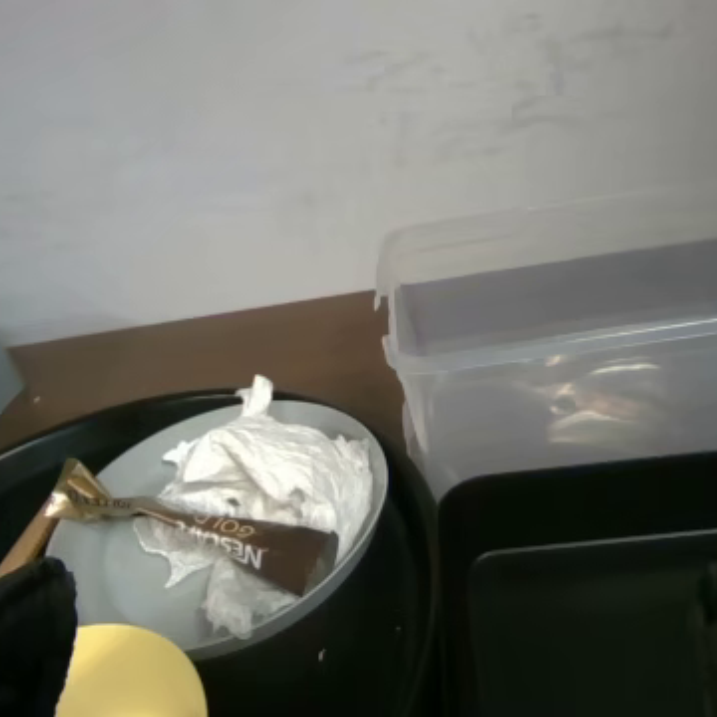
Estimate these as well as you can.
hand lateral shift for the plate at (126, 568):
Left 13.7 cm
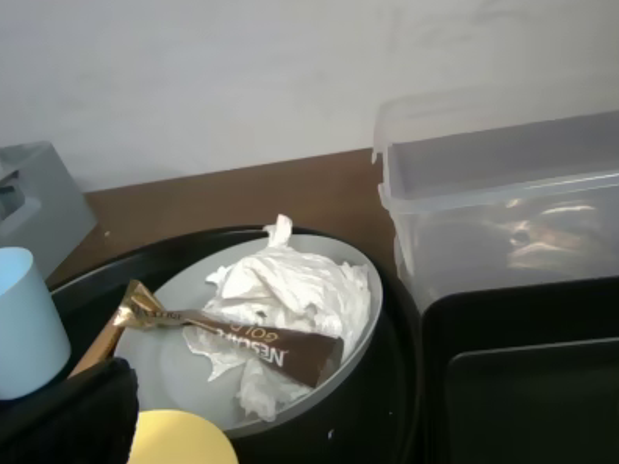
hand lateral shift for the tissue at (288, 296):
Left 5.9 cm
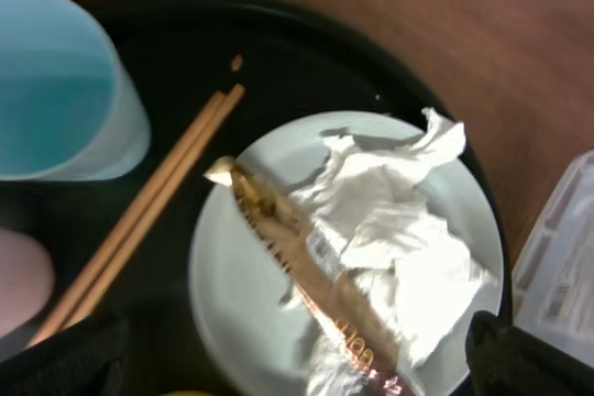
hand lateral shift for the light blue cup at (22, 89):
Left 13.1 cm
